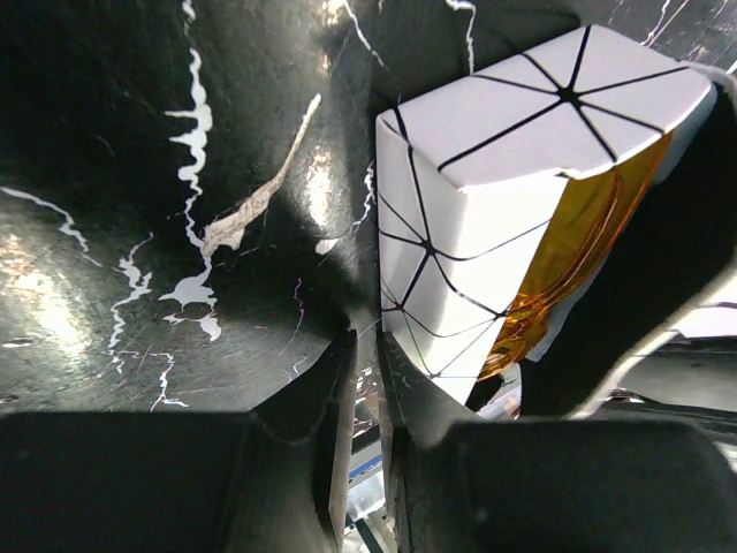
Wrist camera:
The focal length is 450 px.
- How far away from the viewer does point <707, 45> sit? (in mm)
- 129mm
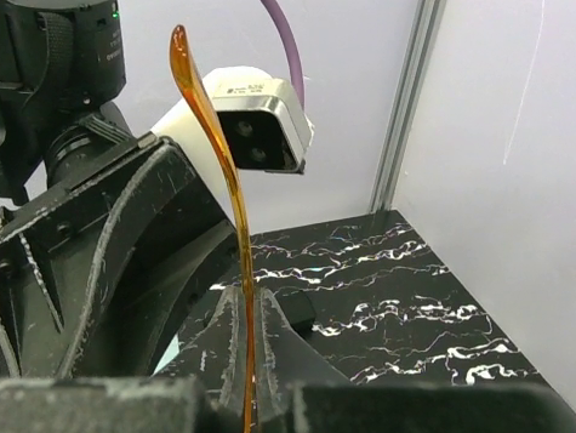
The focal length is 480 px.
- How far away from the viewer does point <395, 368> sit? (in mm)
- 679mm
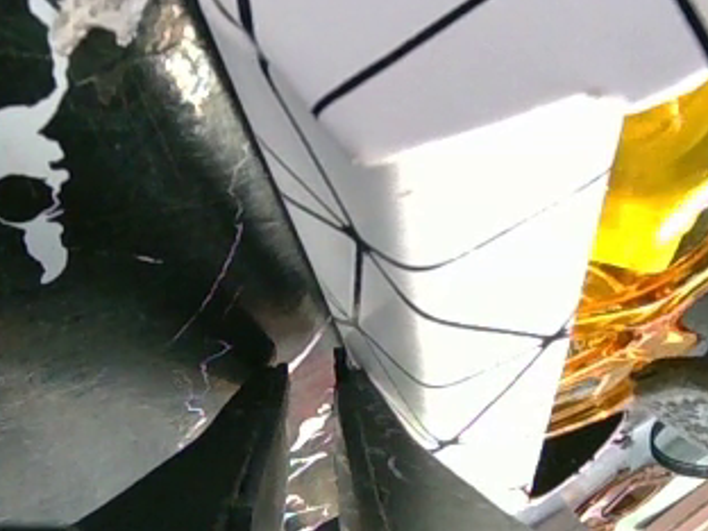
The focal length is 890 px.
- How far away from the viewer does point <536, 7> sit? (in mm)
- 66mm
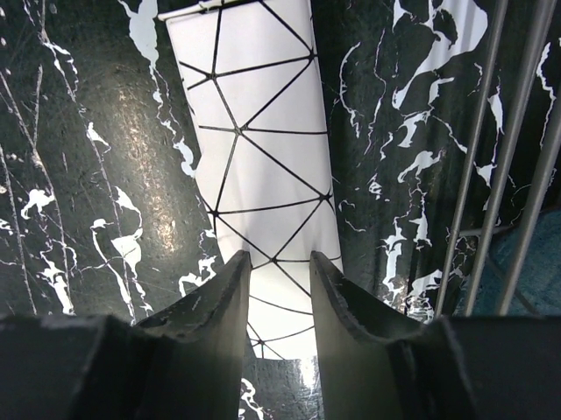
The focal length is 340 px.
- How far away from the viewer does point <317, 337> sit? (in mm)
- 124mm
